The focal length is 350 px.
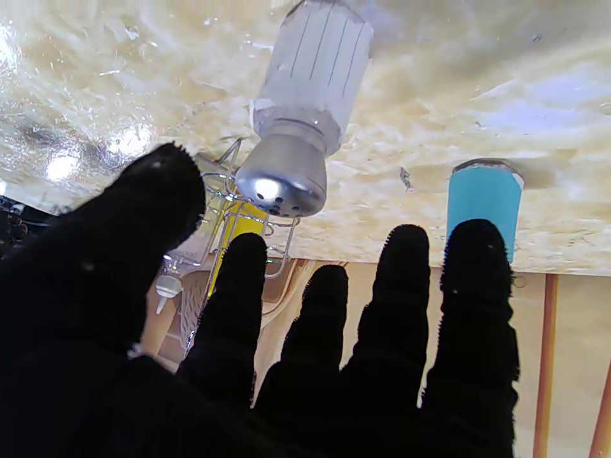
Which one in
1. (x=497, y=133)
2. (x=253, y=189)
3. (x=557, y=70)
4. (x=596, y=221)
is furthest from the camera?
(x=596, y=221)

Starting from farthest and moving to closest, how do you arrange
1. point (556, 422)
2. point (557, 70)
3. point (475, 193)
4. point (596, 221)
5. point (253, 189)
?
point (556, 422)
point (596, 221)
point (475, 193)
point (557, 70)
point (253, 189)

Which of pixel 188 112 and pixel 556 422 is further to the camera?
pixel 556 422

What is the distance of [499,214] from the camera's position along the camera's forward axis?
0.223 meters

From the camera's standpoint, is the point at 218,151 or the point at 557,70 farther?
the point at 218,151

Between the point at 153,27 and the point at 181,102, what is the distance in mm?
64

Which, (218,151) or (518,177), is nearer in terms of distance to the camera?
(518,177)

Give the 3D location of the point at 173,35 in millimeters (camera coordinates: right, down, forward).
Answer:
(-73, -107, 187)

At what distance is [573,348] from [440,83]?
35.0 centimetres

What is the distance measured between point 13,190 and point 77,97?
1.779 feet

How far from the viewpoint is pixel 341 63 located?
0.148m

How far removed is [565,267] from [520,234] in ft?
0.322

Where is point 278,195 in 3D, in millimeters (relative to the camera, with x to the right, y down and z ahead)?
(-11, -13, 133)

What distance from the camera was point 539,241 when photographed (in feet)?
1.091

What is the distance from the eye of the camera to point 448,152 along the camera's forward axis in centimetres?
23.6

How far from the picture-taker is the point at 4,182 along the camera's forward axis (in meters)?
0.598

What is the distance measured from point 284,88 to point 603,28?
124 millimetres

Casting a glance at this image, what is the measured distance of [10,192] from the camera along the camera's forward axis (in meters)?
0.668

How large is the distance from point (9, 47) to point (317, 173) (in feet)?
0.829

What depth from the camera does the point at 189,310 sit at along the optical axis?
0.712m

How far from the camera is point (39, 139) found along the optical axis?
370 millimetres

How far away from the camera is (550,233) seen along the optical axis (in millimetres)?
314

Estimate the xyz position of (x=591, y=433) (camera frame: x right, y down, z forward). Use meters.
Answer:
(0.267, 0.192, 0.343)
